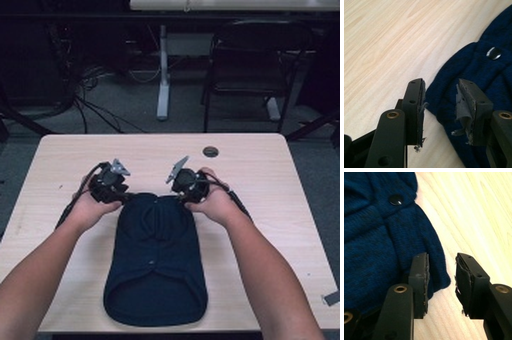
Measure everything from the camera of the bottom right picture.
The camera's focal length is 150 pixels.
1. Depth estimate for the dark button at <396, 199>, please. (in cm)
Looks like 10.9 cm.
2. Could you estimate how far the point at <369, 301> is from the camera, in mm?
Close to 92 mm.
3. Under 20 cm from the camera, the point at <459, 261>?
yes
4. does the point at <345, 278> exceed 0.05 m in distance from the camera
yes
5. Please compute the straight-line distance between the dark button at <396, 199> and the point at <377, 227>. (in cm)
Straight line: 2.4 cm.
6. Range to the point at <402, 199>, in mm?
The camera is 112 mm from the point at <402, 199>.
